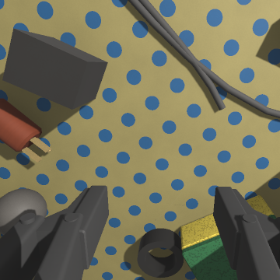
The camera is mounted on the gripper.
The gripper tips — how far from the plug?
Answer: 147 mm
30 mm forward along the gripper axis — would that still leave it short of the block seen at x=53, y=69? (yes/no)
Answer: yes
Could you tell me the side and height adjustment to line the gripper up with the block seen at x=53, y=69?
Answer: left by 68 mm / up by 60 mm
In the gripper's frame of reference, is the roll of tape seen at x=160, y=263 up or down from the jaws' axis, and how much?
Answer: down by 140 mm
Which gripper-frame move puts the fingers right at the ball?
Answer: left by 123 mm / down by 52 mm / forward by 75 mm
Is the roll of tape left or right of the gripper, and by how much?
Answer: left by 3 mm
